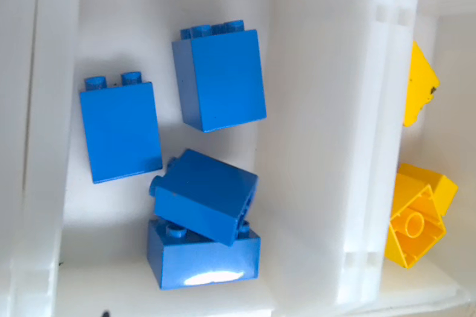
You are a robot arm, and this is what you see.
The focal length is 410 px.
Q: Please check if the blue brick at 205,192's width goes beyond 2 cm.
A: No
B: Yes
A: B
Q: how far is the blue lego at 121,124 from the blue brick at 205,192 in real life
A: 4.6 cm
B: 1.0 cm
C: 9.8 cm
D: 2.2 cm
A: A
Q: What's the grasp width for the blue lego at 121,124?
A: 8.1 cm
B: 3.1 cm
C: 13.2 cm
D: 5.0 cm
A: B
